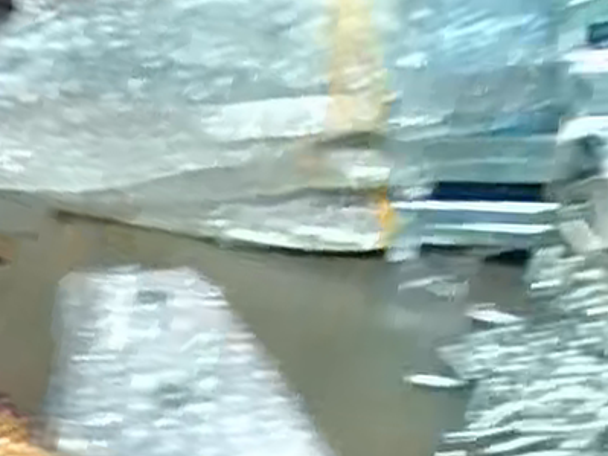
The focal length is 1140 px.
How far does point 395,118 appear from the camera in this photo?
298mm

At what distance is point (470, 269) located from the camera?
0.349 metres

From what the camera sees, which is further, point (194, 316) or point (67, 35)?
point (67, 35)

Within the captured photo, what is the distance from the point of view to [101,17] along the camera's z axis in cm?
34.4

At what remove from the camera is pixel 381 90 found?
295 mm

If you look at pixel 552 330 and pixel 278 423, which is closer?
pixel 278 423

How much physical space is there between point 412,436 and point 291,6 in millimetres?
123

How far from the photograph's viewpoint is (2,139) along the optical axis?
0.329 m

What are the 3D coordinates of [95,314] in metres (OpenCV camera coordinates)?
(-0.056, 0.023, 0.305)

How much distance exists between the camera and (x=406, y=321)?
335 millimetres

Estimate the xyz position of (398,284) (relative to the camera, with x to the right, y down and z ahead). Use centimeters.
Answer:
(2.8, 1.7, 34.4)

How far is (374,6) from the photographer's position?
0.313 meters

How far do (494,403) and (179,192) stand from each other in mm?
106

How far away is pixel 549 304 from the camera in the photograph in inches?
13.53

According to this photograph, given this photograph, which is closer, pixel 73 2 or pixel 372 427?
pixel 372 427

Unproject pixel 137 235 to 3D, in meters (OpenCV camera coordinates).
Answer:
(-0.051, 0.002, 0.352)

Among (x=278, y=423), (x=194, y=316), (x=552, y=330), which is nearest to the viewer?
(x=278, y=423)

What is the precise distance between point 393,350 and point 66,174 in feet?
0.349

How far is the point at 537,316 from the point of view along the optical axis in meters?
0.340

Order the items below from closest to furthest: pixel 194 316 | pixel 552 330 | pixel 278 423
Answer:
pixel 278 423
pixel 194 316
pixel 552 330

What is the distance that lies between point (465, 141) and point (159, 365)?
0.099 metres

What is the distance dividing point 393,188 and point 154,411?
0.318 feet

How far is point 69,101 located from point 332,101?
7.7 cm
